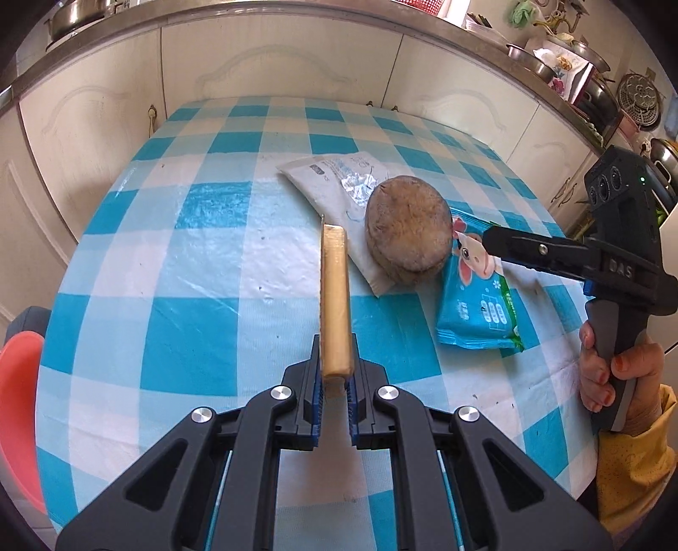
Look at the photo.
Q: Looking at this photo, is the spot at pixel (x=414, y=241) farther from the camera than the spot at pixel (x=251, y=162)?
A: nope
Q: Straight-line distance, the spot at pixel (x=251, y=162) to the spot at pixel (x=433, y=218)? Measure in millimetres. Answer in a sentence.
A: The Euclidean distance from the spot at pixel (x=251, y=162) to the spot at pixel (x=433, y=218) measures 173 mm.
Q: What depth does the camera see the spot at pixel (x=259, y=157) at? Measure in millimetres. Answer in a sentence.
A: The scene depth at the spot at pixel (x=259, y=157) is 230 mm.
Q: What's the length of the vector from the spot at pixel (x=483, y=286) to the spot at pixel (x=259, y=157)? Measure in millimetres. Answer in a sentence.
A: The vector from the spot at pixel (x=483, y=286) to the spot at pixel (x=259, y=157) has a length of 229 mm.
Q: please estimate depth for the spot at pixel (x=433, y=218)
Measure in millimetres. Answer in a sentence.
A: Seen from the camera, the spot at pixel (x=433, y=218) lies at a depth of 160 mm.
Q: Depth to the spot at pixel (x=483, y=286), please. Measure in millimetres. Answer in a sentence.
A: The estimated depth of the spot at pixel (x=483, y=286) from the camera is 165 mm.
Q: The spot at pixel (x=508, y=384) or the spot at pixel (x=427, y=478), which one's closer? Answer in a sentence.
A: In the depth comparison of the spot at pixel (x=427, y=478) and the spot at pixel (x=508, y=384), the closer one is the spot at pixel (x=427, y=478).
